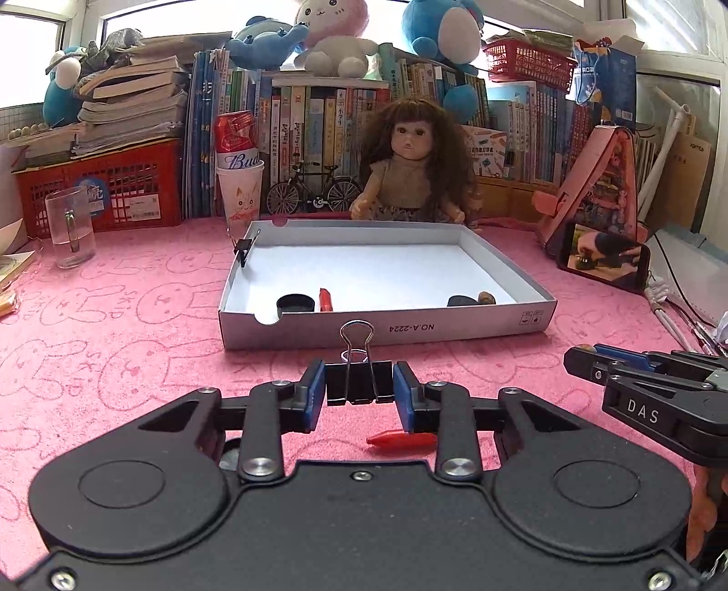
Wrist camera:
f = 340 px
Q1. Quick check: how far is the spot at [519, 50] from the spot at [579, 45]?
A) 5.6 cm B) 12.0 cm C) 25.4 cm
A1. C

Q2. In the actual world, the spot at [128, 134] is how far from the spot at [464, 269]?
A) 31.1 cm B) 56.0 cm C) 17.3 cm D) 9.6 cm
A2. B

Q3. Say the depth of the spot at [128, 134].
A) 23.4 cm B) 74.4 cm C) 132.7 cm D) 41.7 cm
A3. D

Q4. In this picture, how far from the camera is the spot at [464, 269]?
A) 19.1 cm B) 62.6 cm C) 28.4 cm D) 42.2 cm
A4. D

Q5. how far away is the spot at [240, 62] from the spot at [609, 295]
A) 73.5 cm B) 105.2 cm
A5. A

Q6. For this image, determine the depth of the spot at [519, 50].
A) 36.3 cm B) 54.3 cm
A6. B

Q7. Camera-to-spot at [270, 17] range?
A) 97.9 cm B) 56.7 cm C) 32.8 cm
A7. B

